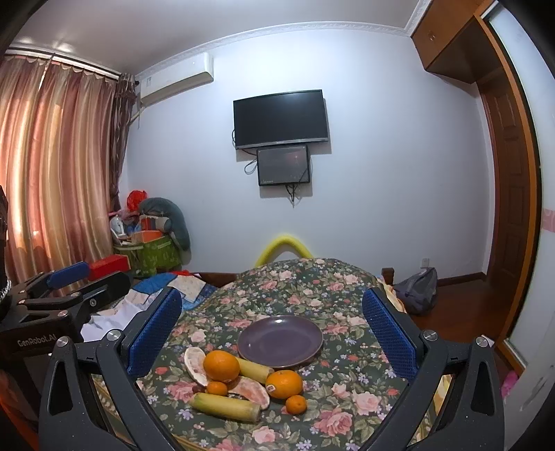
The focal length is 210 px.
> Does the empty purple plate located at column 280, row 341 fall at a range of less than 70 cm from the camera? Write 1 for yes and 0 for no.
1
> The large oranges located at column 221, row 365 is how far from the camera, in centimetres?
approximately 31 cm
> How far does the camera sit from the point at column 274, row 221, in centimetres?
approximately 173 cm
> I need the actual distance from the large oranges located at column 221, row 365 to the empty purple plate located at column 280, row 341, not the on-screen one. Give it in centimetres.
approximately 19 cm
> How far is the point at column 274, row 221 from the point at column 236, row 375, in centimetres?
approximately 145 cm
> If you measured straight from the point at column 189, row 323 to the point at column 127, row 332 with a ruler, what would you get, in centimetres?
approximately 52 cm
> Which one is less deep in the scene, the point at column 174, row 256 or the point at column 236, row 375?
the point at column 236, row 375
